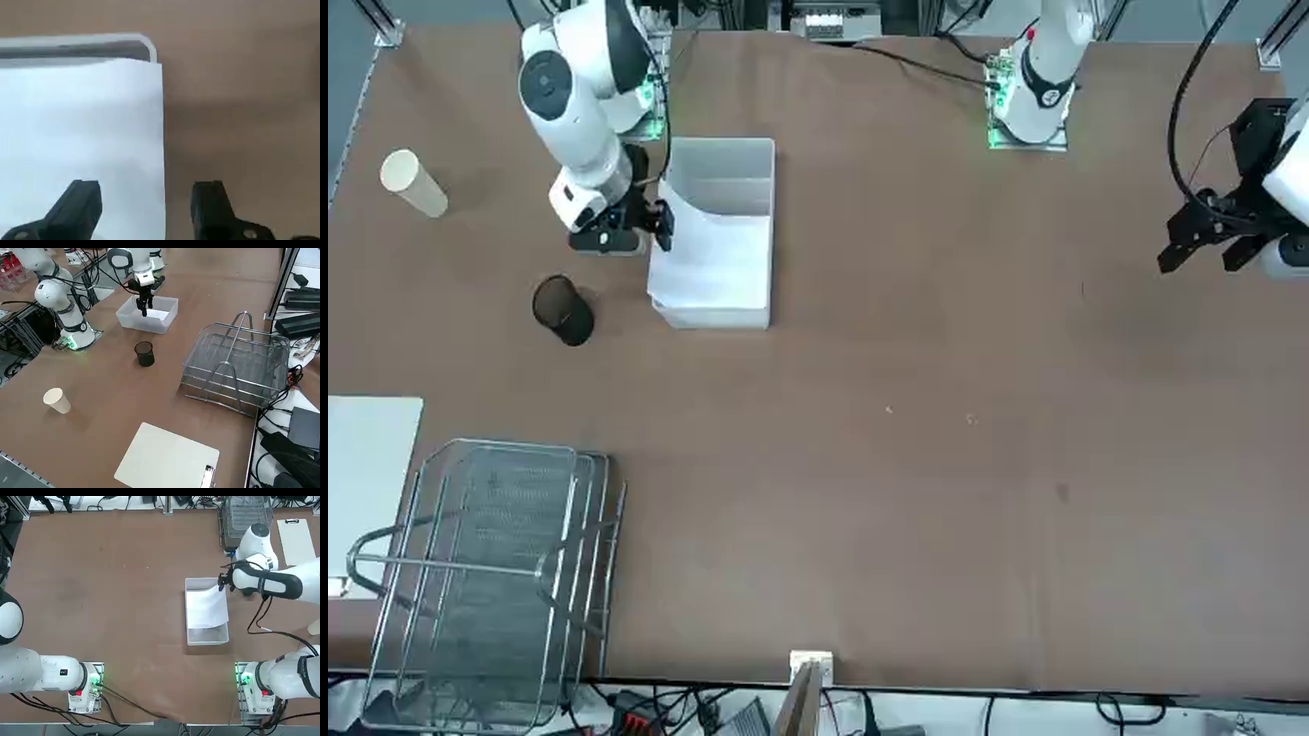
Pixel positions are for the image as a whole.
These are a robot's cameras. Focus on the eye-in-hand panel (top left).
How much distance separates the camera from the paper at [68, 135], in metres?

The camera sees the paper at [68, 135] at a depth of 0.311 metres.

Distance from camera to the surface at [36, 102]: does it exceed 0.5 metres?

No.

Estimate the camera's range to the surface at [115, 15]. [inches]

From where the picture was taken, the surface at [115, 15] is about 10.9 inches away.

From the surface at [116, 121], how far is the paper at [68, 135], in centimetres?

The direct distance between the surface at [116, 121] and the paper at [68, 135] works out to 5.5 centimetres.

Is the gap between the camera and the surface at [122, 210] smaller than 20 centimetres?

No.

